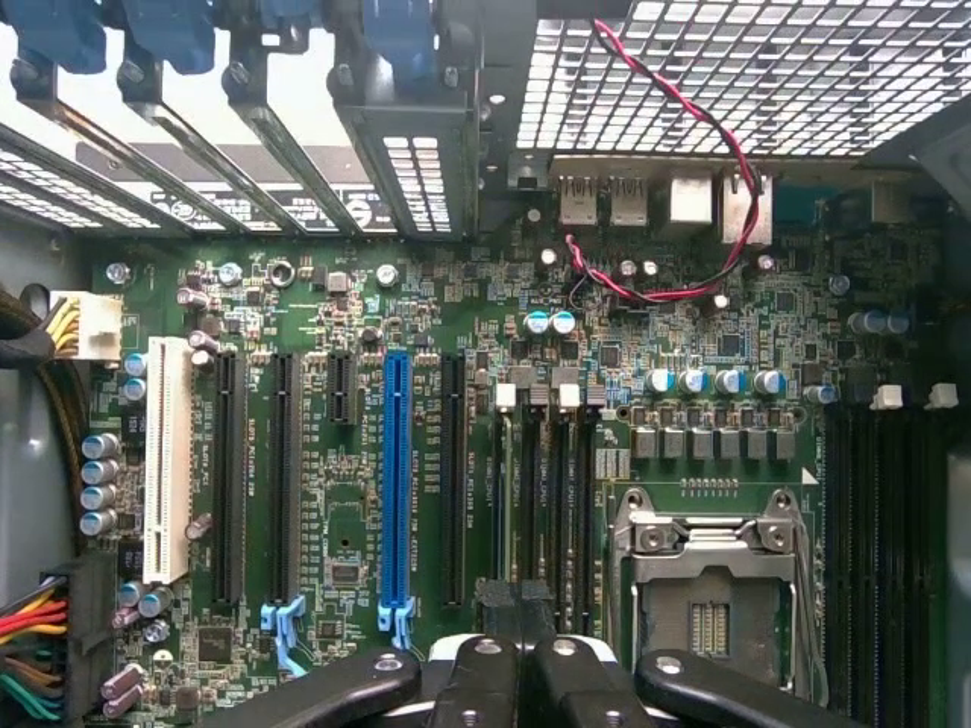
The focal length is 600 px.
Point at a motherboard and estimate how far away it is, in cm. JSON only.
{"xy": [413, 428], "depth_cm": 22.3}
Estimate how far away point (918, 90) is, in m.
0.148
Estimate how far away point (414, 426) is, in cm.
22.3
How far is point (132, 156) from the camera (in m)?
0.145
